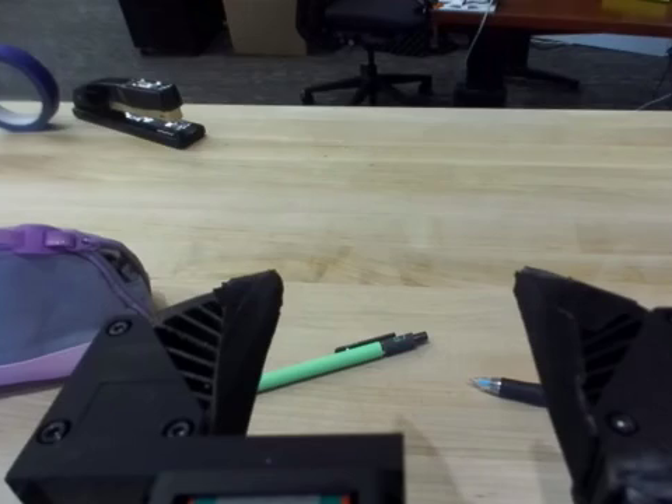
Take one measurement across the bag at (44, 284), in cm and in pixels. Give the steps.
True size: about 10.0 cm
Endpoints: (42, 226), (48, 380)
Size in pixels = sqrt((48 - 42)^2 + (380 - 226)^2) = 154 px
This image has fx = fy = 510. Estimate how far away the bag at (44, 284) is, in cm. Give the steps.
Depth = focal length * true size / size in pixels = 510 * 10.0 / 154 = 33.1 cm
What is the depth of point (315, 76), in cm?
297.6
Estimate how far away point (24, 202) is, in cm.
49.5
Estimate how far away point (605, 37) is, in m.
3.232
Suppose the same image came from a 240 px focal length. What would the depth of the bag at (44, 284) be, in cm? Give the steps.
Depth = focal length * true size / size in pixels = 240 * 10.0 / 154 = 15.6 cm
